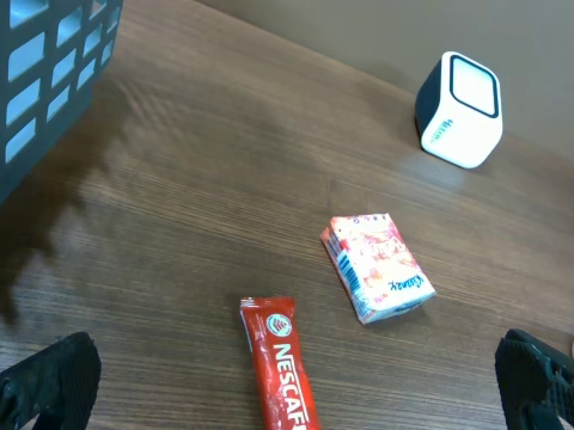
From where the camera is, is the point at (341, 226) the more distant one compared to the point at (311, 139)? no
I'd like the distance from the camera to the point at (128, 160). [mm] 277
How far off is the point at (341, 226) from the point at (128, 160) in mm? 157
Of the point at (458, 379) and the point at (297, 40), is the latter farther from the camera? yes
Which is farther out, the point at (190, 331) or the point at (5, 388)? point at (190, 331)
